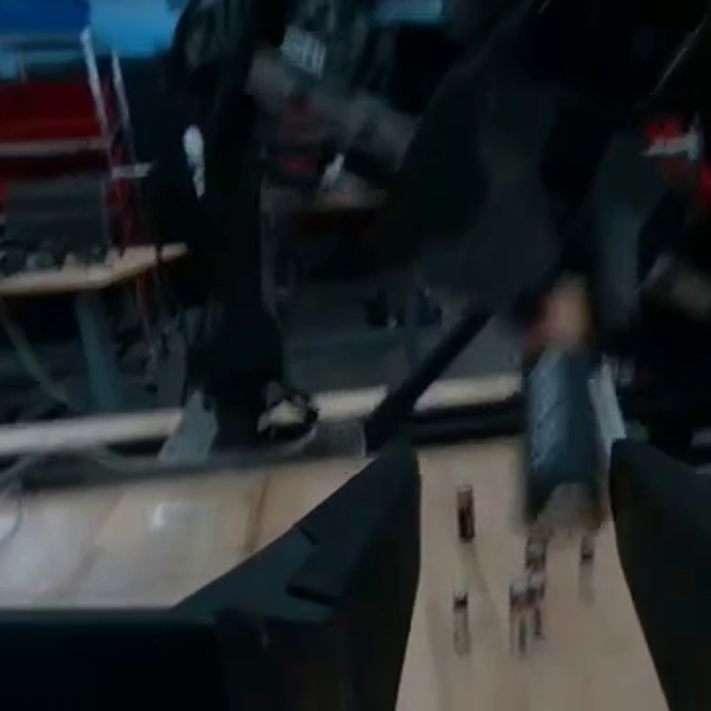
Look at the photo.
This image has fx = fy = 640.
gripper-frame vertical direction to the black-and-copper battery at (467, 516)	down
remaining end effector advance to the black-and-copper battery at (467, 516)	359mm
